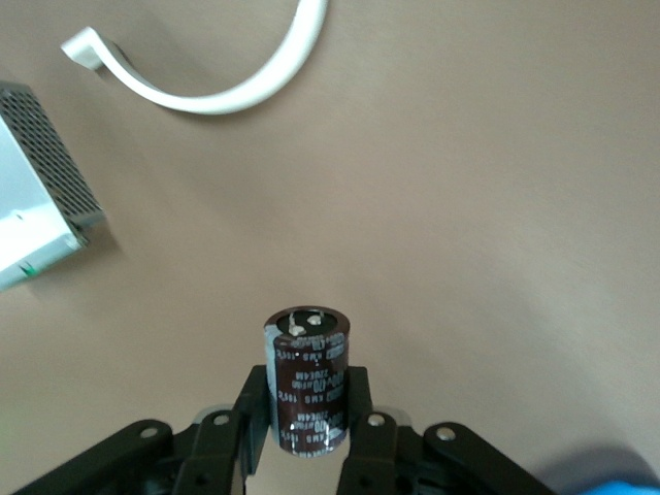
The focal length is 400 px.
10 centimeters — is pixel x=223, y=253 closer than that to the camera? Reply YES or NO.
NO
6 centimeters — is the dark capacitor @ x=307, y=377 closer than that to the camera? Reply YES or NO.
NO
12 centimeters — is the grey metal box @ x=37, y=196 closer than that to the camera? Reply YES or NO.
NO
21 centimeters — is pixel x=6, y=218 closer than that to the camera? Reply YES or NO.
NO
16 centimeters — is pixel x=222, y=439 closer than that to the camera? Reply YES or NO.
YES
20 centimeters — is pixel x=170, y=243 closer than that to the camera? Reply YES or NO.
NO
